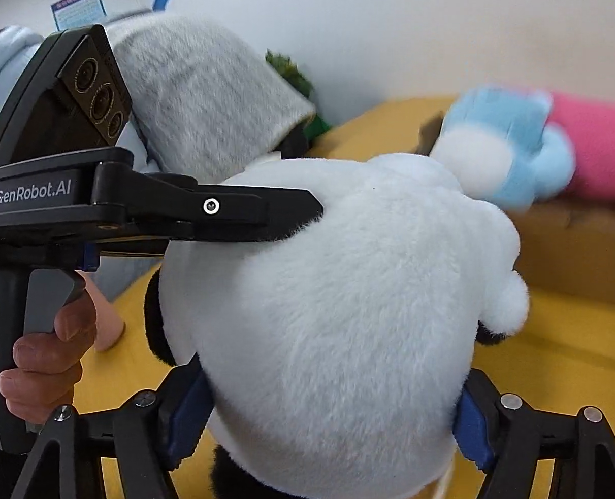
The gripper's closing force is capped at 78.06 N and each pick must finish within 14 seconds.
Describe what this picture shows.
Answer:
A round, fluffy white and black plush toy is held between gripper jaws over a yellow surface, with a hand holding another black gripper device at the left and more soft items in the background.
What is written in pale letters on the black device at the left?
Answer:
GenRobot.AI
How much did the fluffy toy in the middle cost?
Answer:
The photo doesn't show a price, so I can't tell.
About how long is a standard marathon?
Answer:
A standard marathon is about 42.2 kilometres long.
How far is it from pixel 268,113 over to the white panda plush seen at 341,323?
Answer:
About 0.589 m.
Pixel 315,437 is how far from the camera?
Answer:
About 0.082 m.
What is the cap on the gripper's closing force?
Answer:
The closing force is capped at 78.06 N.
what depth is pixel 429,58 at
Answer:
About 0.763 m.
